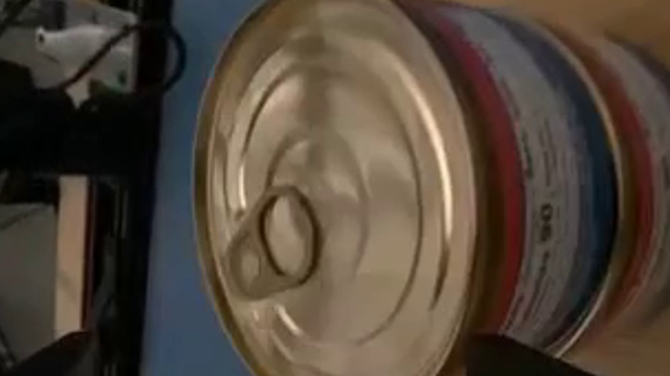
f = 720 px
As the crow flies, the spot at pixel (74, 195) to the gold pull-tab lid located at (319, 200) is 17.0 in.
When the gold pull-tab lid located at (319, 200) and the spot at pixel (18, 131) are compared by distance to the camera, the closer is the gold pull-tab lid located at (319, 200).
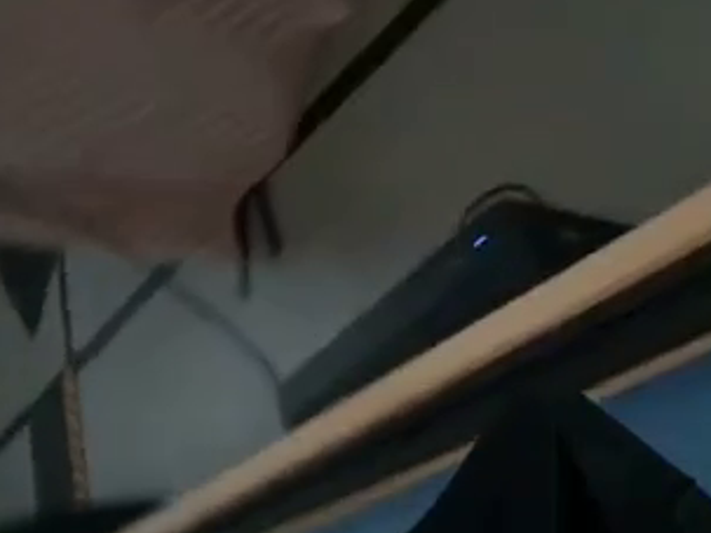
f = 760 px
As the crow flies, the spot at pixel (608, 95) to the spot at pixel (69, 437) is 94.3 in.
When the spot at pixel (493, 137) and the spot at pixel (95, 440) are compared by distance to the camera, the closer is the spot at pixel (493, 137).
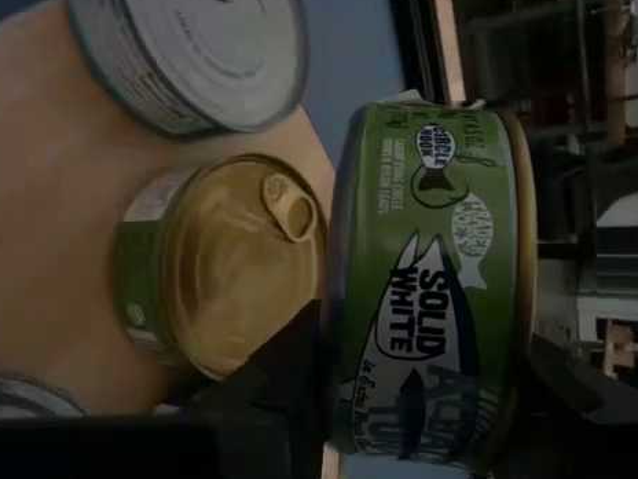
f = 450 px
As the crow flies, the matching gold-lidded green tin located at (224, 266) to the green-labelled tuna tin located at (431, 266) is 3.9 in.
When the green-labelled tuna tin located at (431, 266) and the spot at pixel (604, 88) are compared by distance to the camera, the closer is the green-labelled tuna tin located at (431, 266).
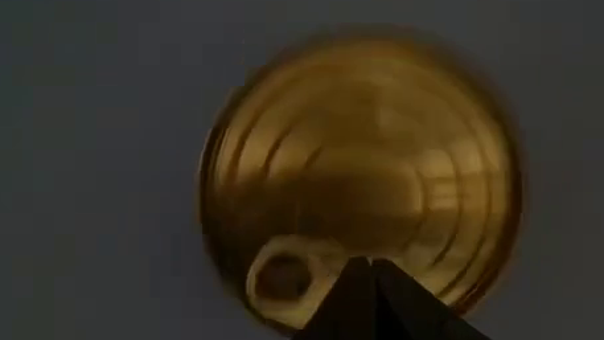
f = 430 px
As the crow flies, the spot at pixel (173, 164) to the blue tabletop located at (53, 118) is 1.5 in.
